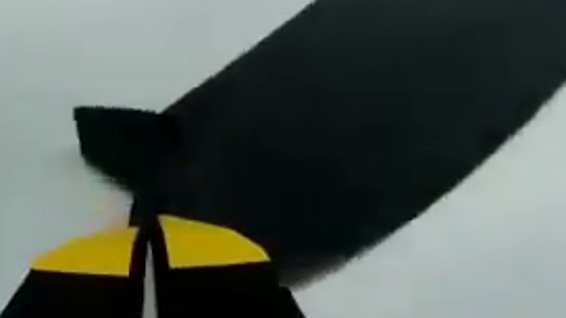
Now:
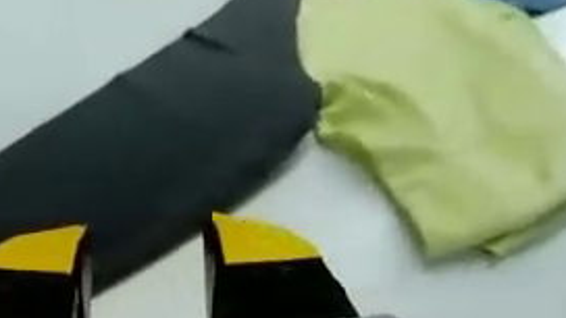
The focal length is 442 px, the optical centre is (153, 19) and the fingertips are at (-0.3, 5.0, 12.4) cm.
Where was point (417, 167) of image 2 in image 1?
out of view
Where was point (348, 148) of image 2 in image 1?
out of view
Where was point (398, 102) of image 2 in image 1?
out of view
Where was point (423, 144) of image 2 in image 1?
out of view
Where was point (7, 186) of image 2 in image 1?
[342, 40]
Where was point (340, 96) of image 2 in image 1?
out of view
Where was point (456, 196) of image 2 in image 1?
out of view
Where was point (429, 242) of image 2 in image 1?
out of view
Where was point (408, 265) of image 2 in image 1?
out of view
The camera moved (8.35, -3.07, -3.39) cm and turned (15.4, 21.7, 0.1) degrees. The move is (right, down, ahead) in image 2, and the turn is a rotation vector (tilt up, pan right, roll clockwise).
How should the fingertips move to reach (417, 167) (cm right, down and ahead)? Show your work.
In image 1: out of view, so can't triangulate
Estimated depth ≈ 20.1 cm
Right of the camera ≈ 14.4 cm
Down from the camera ≈ 8.1 cm
From the fingertips = (right, down, depth) - fingertips = (14.4, 8.1, 20.1) - (-0.3, 5.0, 12.4) = (14.7, 3.1, 7.7) cm
Between the fingers? no
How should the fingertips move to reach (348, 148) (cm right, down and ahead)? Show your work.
In image 1: out of view, so can't triangulate
Estimated depth ≈ 22.8 cm
Right of the camera ≈ 11.2 cm
Down from the camera ≈ 7.4 cm
From the fingertips = (right, down, depth) - fingertips = (11.2, 7.4, 22.8) - (-0.3, 5.0, 12.4) = (11.5, 2.4, 10.4) cm
Between the fingers? no
